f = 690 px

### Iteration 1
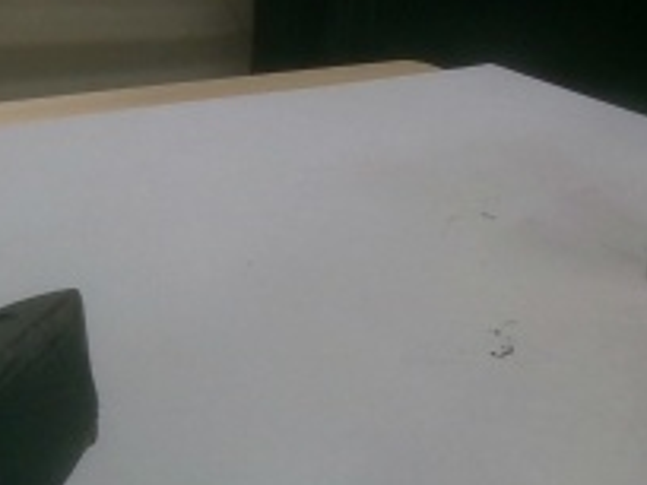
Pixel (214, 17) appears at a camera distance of 179.8 centimeters.
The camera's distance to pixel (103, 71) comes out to 164.7 centimeters.
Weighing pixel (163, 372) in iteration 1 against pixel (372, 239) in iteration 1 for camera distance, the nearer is pixel (163, 372) in iteration 1.

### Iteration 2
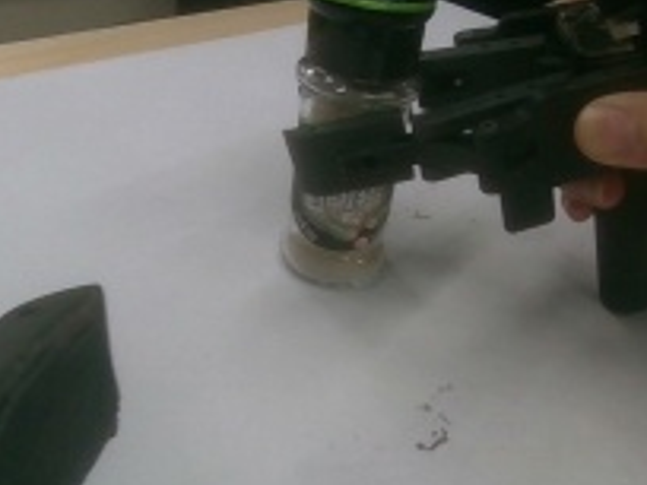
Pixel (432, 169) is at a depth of 21.2 centimeters.
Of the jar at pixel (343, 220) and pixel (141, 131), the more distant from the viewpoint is pixel (141, 131).
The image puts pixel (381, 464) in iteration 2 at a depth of 19.6 centimeters.
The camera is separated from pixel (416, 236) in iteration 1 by 35.1 centimeters.

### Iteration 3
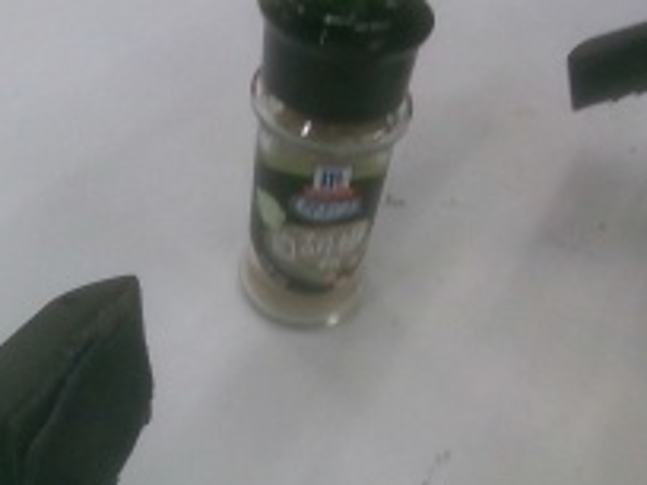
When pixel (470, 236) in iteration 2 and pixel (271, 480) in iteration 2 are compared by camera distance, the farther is pixel (470, 236) in iteration 2.
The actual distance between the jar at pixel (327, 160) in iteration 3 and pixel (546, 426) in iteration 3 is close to 11.1 centimeters.
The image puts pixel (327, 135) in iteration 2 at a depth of 21.6 centimeters.
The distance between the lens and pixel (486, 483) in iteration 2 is 19.4 centimeters.
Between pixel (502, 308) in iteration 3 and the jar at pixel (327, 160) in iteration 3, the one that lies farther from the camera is pixel (502, 308) in iteration 3.
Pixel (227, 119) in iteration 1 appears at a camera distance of 47.3 centimeters.
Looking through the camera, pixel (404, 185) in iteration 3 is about 28.1 centimeters away.
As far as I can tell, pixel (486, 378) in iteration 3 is 22.2 centimeters from the camera.
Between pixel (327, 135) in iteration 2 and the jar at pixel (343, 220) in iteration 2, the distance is 3.9 centimeters.
